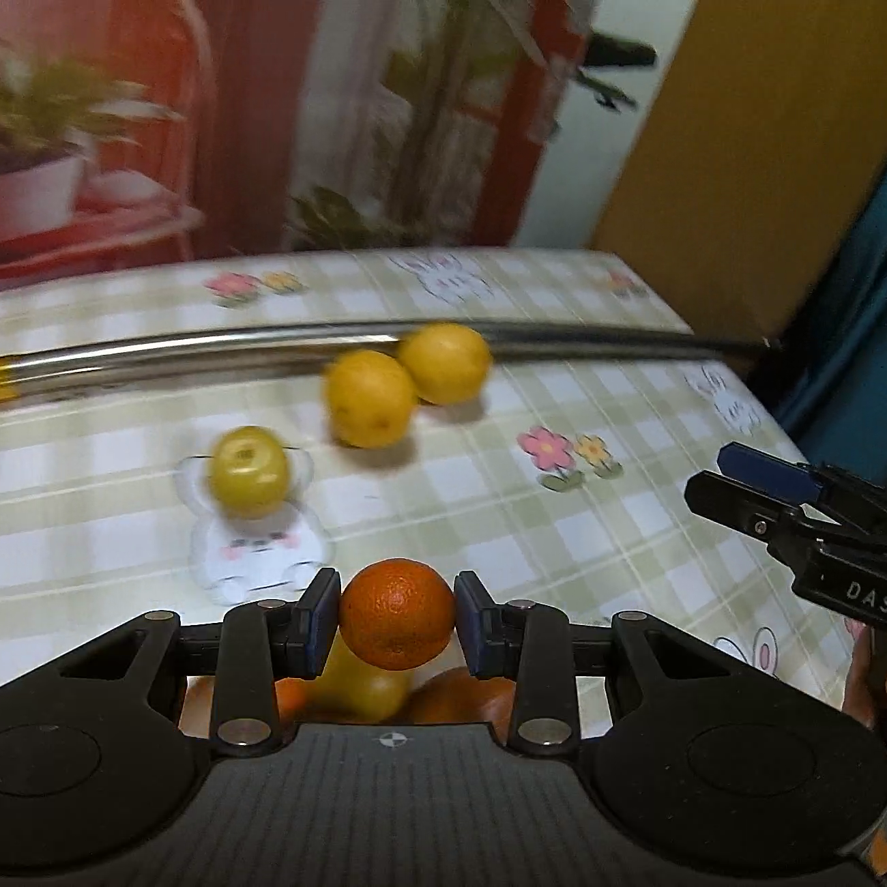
What displacement of the small yellow-green fruit at <248, 471>, in camera-frame left/right, up/down and forward/back, would make it coincide with the long metal pole at <199, 355>?
Answer: Left 56 mm, then up 72 mm, then forward 69 mm.
Is the small yellow-green fruit at <248, 471> narrow enough for a parallel gripper with a 100 mm stroke?
Answer: Yep.
